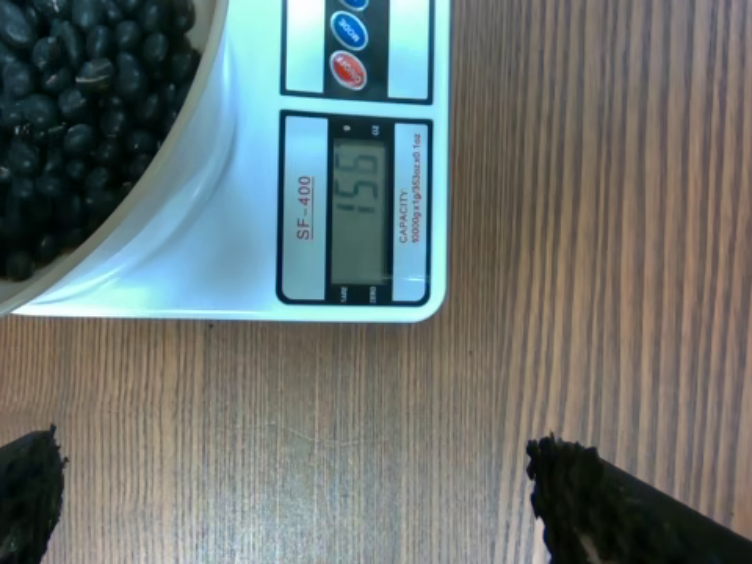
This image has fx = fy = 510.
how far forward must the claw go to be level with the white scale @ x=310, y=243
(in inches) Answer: 3.8
